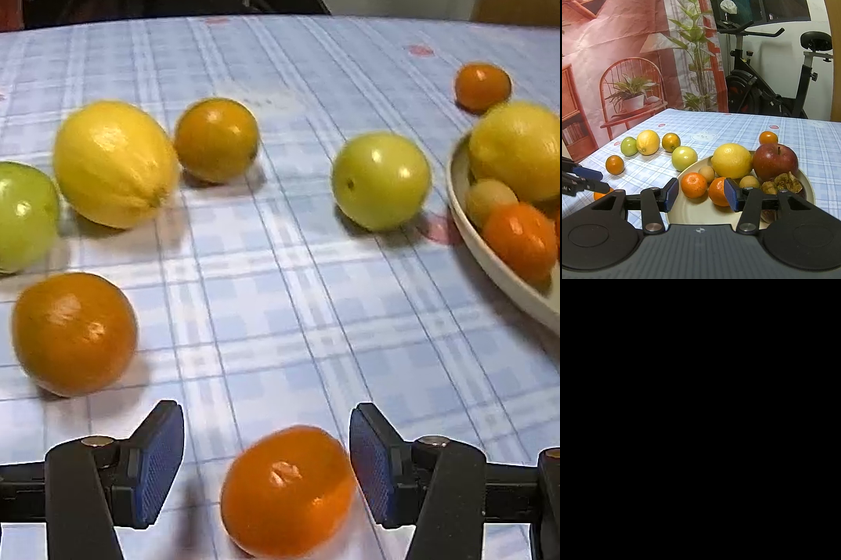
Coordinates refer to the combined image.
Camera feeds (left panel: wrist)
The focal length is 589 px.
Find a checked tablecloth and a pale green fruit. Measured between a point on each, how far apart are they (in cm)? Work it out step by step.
Checked tablecloth: pixel (274, 295), depth: about 22.9 cm
Pale green fruit: pixel (379, 180), depth: about 23.7 cm
Difference across the image: about 6.4 cm
Depth difference = 23.7 - 22.9 = 0.8 cm
Distance = sqrt(difference across the image^2 + depth difference^2) = sqrt(6.4^2 + 0.8^2) = 6.4 cm
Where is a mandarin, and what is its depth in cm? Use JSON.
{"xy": [285, 491], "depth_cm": 13.9}
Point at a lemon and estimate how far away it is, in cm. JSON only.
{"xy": [114, 162], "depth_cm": 21.7}
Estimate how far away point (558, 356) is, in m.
0.216
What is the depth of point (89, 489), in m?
0.083
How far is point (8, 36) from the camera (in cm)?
41.1
